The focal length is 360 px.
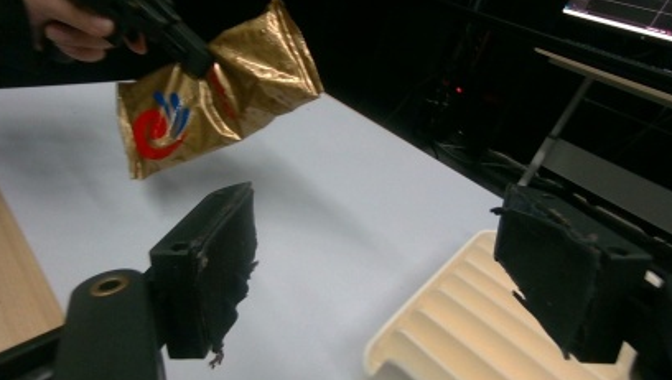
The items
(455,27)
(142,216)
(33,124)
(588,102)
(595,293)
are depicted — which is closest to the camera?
(595,293)

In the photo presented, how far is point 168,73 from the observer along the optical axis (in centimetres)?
31.6

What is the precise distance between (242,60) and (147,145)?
11.9cm

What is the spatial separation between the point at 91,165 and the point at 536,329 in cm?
44.7

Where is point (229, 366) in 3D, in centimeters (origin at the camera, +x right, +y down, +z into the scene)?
(-7.3, 12.2, 24.7)

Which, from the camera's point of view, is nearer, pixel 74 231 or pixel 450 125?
pixel 74 231

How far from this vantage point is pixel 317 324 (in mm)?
289

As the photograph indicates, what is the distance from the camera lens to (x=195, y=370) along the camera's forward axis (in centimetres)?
24.0

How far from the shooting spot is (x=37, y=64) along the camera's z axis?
313 millimetres

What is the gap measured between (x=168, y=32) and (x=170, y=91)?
1.91 inches

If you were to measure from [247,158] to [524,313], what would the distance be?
1.144ft

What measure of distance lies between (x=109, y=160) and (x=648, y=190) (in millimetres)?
1844

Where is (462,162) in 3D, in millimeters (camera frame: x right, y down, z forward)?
(702, -156, 1983)

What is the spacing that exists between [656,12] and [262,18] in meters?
1.57

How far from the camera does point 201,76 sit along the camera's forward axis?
0.31 metres

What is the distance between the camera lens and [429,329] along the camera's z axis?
0.24 meters

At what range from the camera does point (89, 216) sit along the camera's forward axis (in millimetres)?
329

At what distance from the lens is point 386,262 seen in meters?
0.36

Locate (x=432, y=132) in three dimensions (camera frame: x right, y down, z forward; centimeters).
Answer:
(54.5, -32.6, 201.7)

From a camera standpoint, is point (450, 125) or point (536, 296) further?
point (450, 125)

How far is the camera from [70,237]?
30.4cm

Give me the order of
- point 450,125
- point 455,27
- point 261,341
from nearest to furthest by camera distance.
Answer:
point 261,341 < point 455,27 < point 450,125
